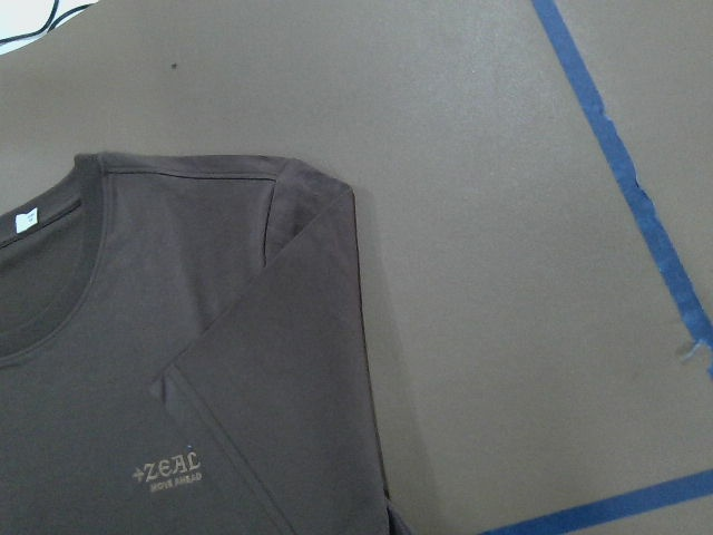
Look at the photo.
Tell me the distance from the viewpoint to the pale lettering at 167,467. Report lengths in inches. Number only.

11.9

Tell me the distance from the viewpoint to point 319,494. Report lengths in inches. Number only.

10.8

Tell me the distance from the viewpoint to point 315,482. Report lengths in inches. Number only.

10.9

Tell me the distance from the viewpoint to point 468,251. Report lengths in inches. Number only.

10.6

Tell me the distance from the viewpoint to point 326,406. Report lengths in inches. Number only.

11.0

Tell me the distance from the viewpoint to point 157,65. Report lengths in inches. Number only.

13.6

